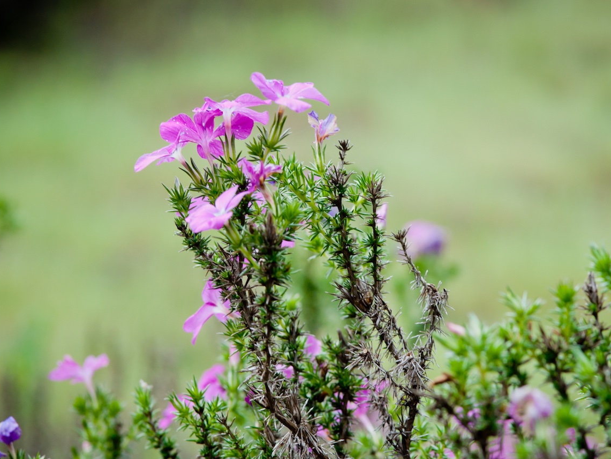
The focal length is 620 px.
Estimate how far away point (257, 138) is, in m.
0.19
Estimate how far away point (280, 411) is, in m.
0.19
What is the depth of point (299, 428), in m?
0.19
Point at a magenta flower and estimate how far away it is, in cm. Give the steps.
Location: (288, 93)
Opposite edges: (250, 80), (328, 104)
Size in the image = √((328 - 250)² + (104 - 80)²) = 82 px
Real size ≈ 2.4 cm
Depth = focal length · real size / size in the image = 620 · 2.4 / 82 = 18.1 cm
